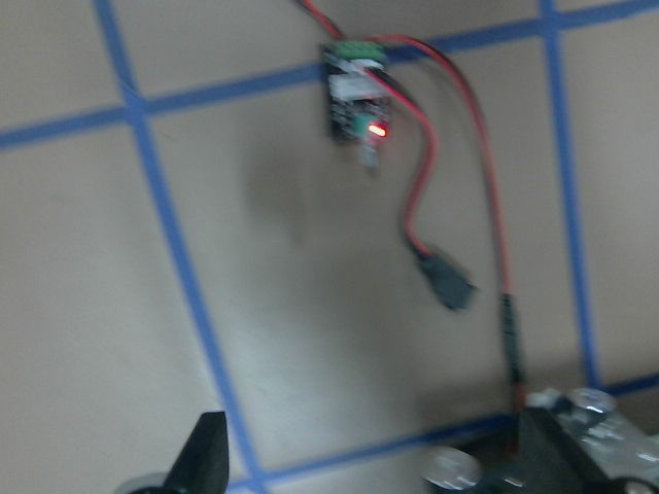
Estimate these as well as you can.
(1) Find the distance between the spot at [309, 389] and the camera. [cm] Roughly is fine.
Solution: 31 centimeters
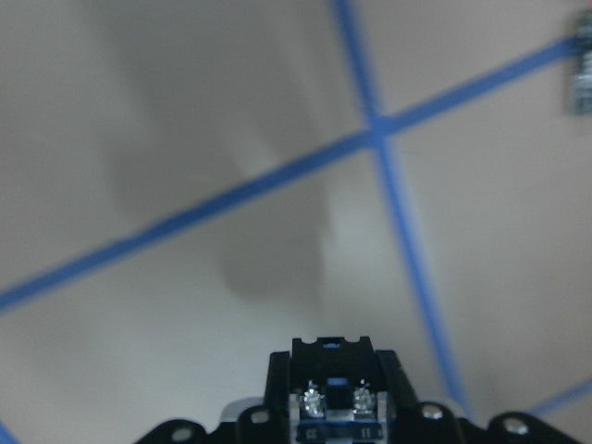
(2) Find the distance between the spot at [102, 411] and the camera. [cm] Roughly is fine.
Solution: 24 centimeters
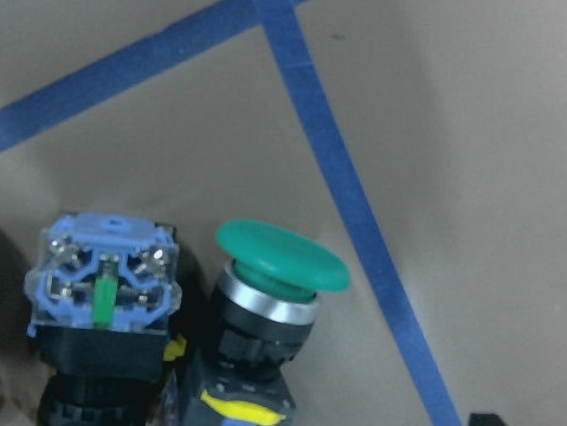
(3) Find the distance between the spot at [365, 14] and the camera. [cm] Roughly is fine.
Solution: 16 centimeters
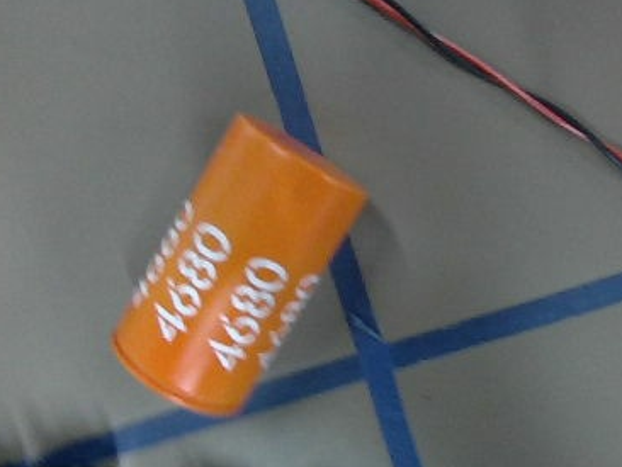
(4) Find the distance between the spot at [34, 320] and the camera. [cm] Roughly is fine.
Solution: 28 centimeters
